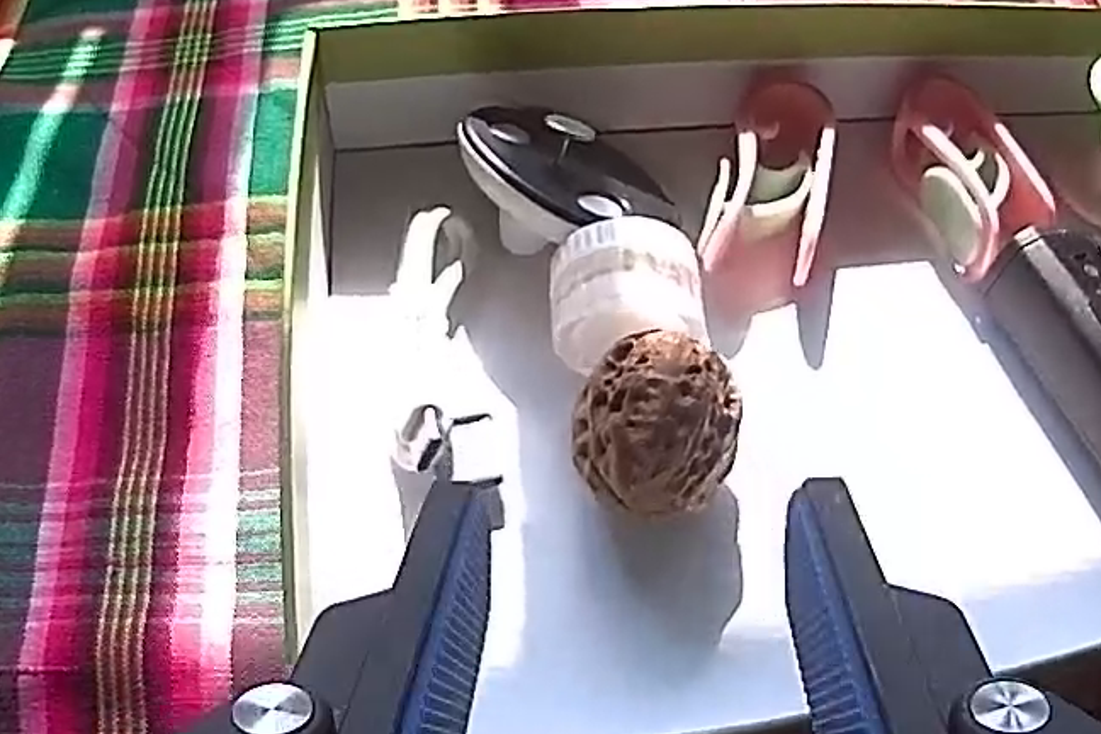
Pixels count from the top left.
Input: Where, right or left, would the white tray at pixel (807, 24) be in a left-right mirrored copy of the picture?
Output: left
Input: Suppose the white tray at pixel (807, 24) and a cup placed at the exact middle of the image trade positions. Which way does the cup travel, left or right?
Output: right
